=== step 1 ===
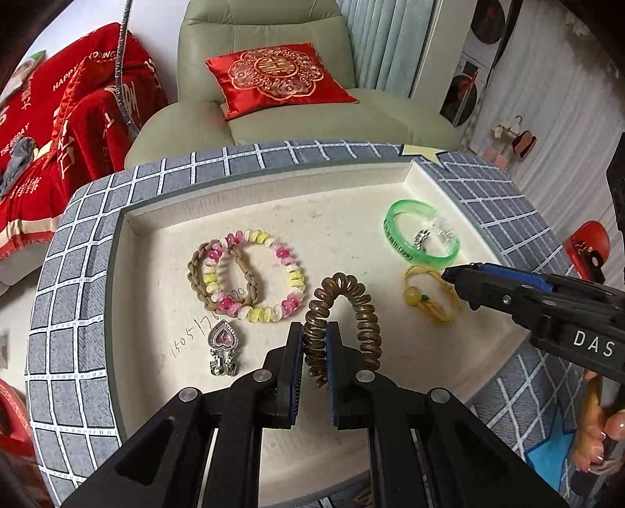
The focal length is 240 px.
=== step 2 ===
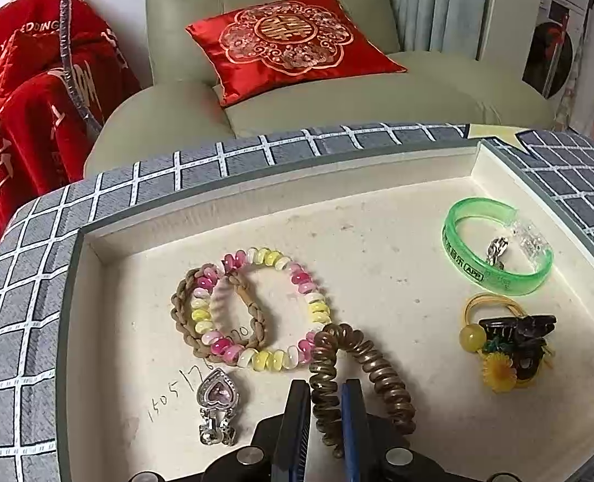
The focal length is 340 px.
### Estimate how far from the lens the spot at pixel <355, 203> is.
~23 cm

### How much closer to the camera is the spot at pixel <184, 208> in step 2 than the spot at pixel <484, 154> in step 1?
141 cm

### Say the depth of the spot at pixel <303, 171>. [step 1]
~20 cm

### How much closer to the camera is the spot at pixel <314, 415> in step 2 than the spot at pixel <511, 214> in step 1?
16 cm

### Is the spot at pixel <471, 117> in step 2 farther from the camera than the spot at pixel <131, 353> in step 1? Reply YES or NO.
YES

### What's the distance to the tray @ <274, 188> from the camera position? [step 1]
~20 cm

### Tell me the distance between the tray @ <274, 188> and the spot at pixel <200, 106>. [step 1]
~59 cm

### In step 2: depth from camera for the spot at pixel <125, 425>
~13 cm

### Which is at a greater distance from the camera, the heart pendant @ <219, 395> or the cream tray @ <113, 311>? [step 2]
the cream tray

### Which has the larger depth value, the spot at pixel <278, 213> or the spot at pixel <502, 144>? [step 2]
the spot at pixel <502, 144>

